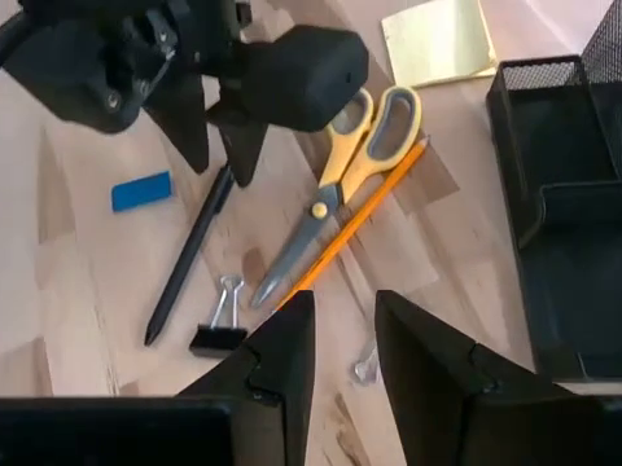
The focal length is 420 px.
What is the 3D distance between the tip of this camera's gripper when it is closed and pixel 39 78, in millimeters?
137

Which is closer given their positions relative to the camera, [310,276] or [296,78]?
[296,78]

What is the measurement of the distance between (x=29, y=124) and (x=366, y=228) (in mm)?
305

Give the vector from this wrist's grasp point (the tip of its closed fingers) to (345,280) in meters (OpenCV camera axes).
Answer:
(0.012, 0.012, 0.166)

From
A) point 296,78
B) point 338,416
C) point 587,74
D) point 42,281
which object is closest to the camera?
point 296,78

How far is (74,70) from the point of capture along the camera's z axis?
0.496 ft

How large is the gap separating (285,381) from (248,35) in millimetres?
366

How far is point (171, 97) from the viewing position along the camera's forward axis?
0.217 meters

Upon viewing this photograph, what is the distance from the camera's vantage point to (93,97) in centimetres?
15.8

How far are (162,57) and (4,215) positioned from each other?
0.814 feet

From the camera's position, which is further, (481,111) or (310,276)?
(481,111)

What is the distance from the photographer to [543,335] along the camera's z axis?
9.73 inches

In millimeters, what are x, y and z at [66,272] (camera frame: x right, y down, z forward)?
(-177, 29, 302)

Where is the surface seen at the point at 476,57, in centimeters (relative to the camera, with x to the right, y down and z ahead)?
(12.6, -13.3, 31.8)

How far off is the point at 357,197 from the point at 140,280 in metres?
0.162

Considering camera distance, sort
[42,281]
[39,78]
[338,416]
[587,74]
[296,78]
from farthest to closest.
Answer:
[42,281], [587,74], [338,416], [296,78], [39,78]

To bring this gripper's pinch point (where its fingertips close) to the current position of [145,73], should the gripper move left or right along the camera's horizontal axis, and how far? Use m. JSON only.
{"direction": "left", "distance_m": 0.076}

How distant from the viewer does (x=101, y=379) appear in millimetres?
271

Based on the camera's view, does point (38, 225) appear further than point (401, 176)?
Yes

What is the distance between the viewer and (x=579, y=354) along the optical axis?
241 millimetres

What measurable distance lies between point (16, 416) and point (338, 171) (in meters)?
0.271

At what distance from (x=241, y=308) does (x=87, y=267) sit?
121 millimetres

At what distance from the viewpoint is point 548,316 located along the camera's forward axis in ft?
0.822

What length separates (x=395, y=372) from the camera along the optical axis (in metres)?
0.088

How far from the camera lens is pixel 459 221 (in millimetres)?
280

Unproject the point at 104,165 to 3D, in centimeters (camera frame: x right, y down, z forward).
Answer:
(-16.5, -5.4, 33.4)

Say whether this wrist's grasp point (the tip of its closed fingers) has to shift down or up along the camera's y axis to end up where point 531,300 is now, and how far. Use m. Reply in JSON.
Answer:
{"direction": "down", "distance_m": 0.023}
